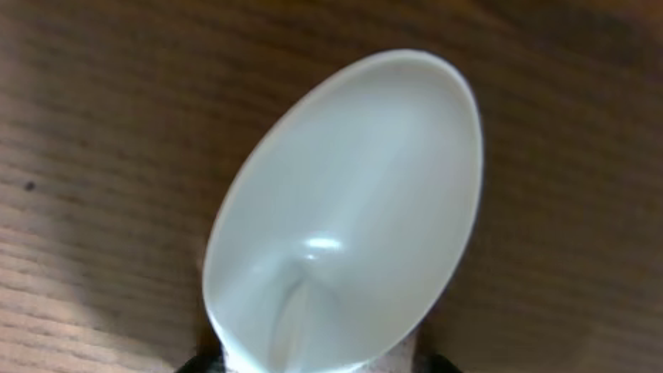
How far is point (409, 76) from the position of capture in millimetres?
68

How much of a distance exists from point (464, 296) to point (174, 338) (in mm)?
59

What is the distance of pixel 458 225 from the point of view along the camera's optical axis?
78 mm

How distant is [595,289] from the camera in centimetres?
9.3

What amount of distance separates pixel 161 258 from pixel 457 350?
0.063 metres

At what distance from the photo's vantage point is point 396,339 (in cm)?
8.3

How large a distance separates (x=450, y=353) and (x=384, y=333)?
2.3cm

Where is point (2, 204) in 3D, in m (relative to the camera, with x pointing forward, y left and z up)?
(0.078, 0.058, -0.003)

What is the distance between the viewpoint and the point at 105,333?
0.090 m

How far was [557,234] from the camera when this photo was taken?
8.8cm

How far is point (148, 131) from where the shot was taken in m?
0.075

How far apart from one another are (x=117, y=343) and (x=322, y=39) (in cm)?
7.1

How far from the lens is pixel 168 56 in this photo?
7.1 cm

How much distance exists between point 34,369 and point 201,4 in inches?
3.20

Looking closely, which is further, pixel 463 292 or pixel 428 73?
pixel 463 292

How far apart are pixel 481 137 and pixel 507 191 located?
1.2cm

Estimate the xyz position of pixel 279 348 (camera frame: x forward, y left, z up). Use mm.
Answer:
(81, 9, -29)

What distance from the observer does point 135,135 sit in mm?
75

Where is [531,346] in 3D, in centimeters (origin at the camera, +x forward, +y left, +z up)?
(9.8, -4.2, -3.4)
